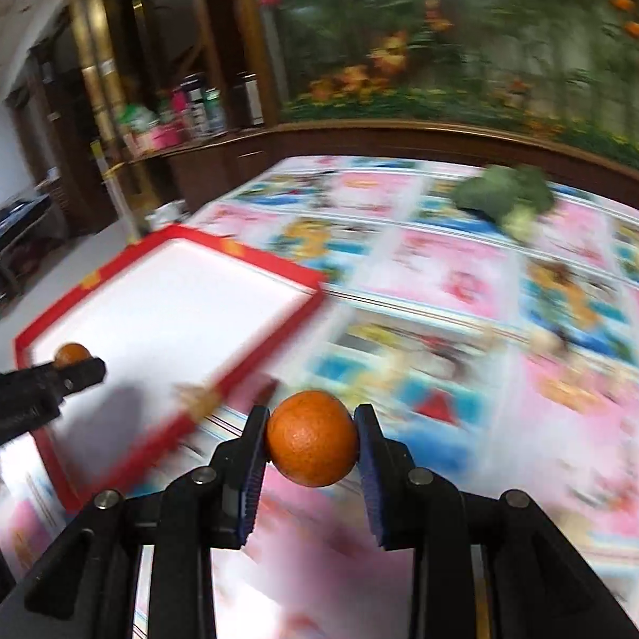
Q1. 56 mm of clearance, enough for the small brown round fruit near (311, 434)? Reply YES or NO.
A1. YES.

